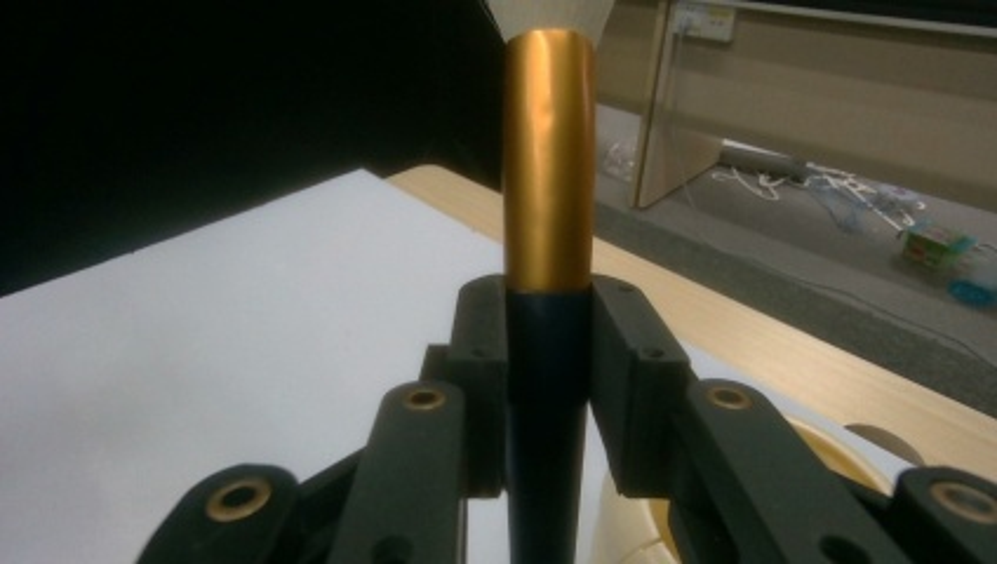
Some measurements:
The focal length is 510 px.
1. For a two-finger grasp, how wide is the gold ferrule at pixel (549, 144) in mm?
15 mm
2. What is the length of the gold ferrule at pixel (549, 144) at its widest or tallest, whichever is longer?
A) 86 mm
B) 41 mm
B) 41 mm
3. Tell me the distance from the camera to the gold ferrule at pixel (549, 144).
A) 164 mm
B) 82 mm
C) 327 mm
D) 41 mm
B) 82 mm
